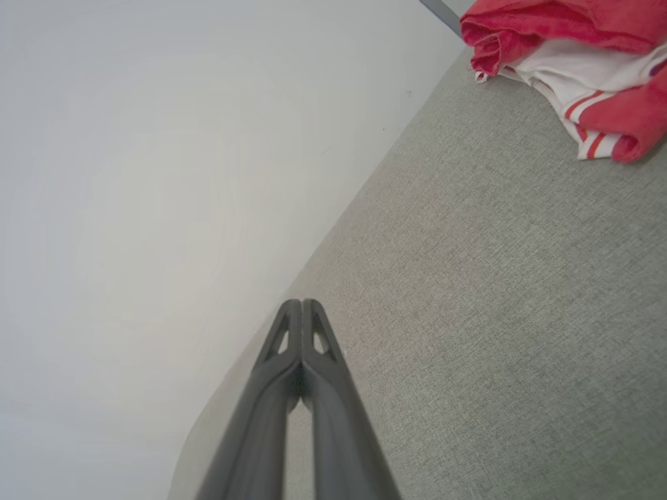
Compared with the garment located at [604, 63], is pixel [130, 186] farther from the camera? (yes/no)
yes
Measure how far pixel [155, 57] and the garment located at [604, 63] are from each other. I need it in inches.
21 in
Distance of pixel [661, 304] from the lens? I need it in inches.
5 in
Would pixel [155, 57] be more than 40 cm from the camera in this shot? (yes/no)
yes
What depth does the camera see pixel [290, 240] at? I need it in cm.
68 cm
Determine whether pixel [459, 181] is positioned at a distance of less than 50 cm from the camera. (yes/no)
yes
